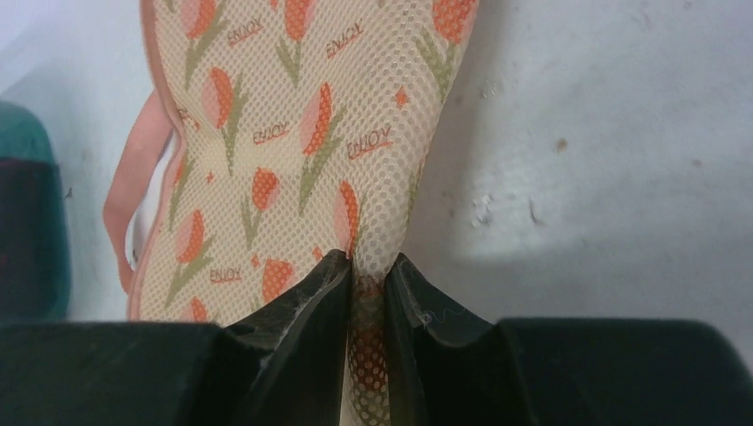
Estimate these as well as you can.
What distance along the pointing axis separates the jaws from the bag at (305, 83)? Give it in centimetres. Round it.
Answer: 7 cm
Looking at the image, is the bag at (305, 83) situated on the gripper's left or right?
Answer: Left
